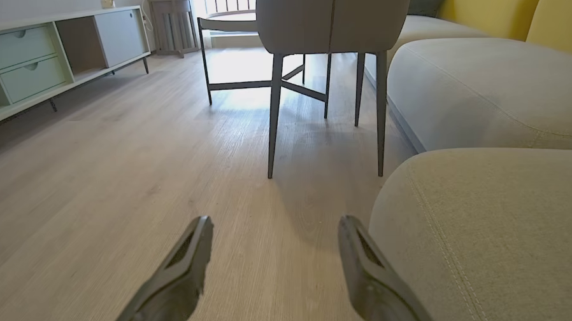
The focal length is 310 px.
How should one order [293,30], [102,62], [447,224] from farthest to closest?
[102,62] → [293,30] → [447,224]

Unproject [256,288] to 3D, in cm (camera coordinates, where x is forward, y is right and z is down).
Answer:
(70.0, -6.7, 29.3)

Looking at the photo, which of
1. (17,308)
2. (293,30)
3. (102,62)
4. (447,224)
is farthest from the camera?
(102,62)

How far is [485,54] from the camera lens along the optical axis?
1100mm

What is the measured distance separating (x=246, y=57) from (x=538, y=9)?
7.597 ft

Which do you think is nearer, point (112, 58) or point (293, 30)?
point (293, 30)

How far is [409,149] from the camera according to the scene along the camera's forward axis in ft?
4.21

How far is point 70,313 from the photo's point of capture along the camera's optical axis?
65.0 centimetres

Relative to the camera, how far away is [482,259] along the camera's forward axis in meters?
0.30

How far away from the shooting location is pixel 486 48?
1.17 metres

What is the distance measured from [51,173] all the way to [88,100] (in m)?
1.10

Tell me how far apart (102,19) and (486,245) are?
253.1cm

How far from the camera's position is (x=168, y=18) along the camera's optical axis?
354.3cm

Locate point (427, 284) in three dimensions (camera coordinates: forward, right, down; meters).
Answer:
(0.335, 0.150, 0.133)

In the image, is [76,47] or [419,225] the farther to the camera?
[76,47]

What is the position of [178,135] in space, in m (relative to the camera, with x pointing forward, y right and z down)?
(1.520, -0.527, -0.122)

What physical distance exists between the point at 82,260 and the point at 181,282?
908 mm

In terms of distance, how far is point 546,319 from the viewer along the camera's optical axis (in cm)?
23.9

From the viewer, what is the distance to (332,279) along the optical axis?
28.28 inches

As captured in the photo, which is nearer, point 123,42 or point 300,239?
point 300,239

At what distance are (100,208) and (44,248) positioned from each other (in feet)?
0.65

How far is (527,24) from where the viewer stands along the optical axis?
63.41 inches

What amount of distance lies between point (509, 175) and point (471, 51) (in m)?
0.93
